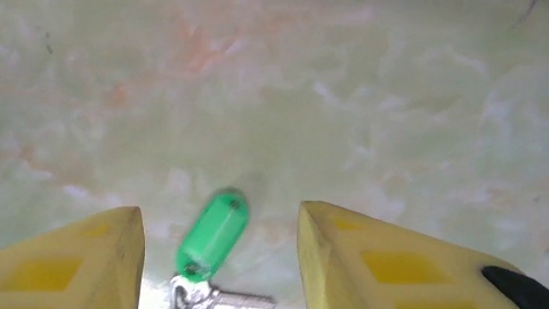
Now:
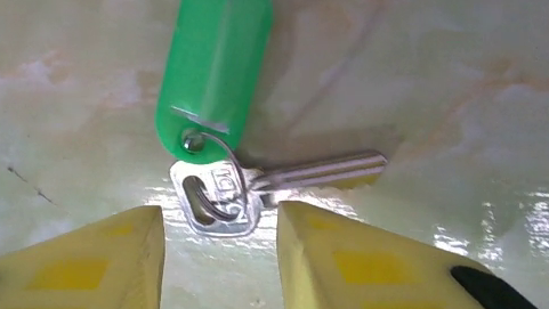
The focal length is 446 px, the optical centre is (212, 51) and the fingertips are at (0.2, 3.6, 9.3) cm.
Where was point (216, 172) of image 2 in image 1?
[195, 288]
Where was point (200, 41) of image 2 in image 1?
[211, 225]
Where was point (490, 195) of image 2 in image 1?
out of view
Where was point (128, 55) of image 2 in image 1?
[169, 214]
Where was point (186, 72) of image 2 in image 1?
[199, 236]
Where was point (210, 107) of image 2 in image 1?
[205, 256]
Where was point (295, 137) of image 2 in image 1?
[238, 281]
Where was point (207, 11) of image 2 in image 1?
[219, 213]
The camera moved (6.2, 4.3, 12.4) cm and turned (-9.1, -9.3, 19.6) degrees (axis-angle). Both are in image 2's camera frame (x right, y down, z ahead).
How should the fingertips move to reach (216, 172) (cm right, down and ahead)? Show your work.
Match in image 1: (195, 288)
Lens distortion: small
Without the rotation = (195, 288) rotated by (9.1, 9.3, -19.6) degrees = (331, 189)
Parallax in x = 331 - 216 = 115 px
Pixels from centre = 331 - 212 = 119 px
Depth = (focal length × move right - pixels from centre × move ahead) / parallax = (446 × 6.2 - 119 × 12.4) / 115 = (2765.2 - 1475.6) / 115 = 1289.6 / 115 = 11.2 cm
Right of the camera = (x - centre x) × depth / focal length = (216 - 212) × 11.2 / 446 = 0.1 cm
Down from the camera = (y - centre y) × depth / focal length = (172 - 51) × 11.2 / 446 = 3.0 cm
Offset = (right, down, depth) - fingertips = (0.1, 3.0, 11.2) - (0.2, 3.6, 9.3) = (-0.1, -0.6, 1.9) cm
Between the fingers? no
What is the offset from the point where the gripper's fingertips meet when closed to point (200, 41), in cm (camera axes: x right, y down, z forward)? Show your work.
Match in image 1: (211, 225)
Lens distortion: small
Without the rotation = (211, 225) rotated by (9.1, 9.3, -19.6) degrees = (327, 130)
Parallax in x = 327 - 200 = 127 px
Pixels from centre = 327 - 212 = 115 px
Depth = (focal length × move right - pixels from centre × move ahead) / parallax = (446 × 6.2 - 115 × 12.4) / 127 = (2765.2 - 1426) / 127 = 1339.2 / 127 = 10.5 cm
Right of the camera = (x - centre x) × depth / focal length = (200 - 212) × 10.5 / 446 = -0.3 cm
Down from the camera = (y - centre y) × depth / focal length = (41 - 51) × 10.5 / 446 = -0.2 cm
Offset = (right, down, depth) - fingertips = (-0.3, -0.2, 10.5) - (0.2, 3.6, 9.3) = (-0.5, -3.8, 1.2) cm
Between the fingers? no
